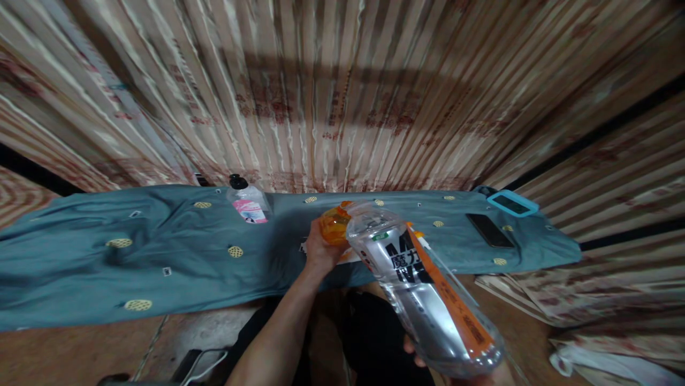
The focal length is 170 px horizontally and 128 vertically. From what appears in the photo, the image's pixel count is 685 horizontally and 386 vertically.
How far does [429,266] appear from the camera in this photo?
0.618 ft

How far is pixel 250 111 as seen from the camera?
29.06 inches

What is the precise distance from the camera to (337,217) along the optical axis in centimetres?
30.8

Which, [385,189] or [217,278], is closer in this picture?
[217,278]

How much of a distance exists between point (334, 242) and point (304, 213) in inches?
9.52

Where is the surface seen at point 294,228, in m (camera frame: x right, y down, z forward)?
(-0.120, 0.117, 0.485)

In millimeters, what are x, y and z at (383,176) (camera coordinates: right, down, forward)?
(276, -160, 1017)

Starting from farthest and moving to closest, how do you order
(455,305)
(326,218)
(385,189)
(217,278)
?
(385,189) > (217,278) > (326,218) > (455,305)

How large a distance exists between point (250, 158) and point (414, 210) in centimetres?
89.5

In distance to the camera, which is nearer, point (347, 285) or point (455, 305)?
point (455, 305)

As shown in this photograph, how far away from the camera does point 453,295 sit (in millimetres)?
173

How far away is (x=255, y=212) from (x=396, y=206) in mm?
456

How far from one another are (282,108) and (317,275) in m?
0.838

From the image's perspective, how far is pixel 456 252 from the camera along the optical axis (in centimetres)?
49.4

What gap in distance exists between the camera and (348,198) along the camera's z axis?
1.948ft

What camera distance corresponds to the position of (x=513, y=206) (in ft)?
2.201

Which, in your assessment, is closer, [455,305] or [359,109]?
[455,305]

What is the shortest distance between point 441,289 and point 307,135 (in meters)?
0.874

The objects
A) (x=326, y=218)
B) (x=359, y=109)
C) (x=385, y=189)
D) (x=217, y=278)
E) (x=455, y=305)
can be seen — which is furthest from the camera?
(x=385, y=189)

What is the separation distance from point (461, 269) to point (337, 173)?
74.5 cm

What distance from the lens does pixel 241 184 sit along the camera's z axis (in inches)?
13.80

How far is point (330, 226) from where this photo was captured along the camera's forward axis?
31.4cm

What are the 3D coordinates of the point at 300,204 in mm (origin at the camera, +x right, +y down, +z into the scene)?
(-118, 32, 552)
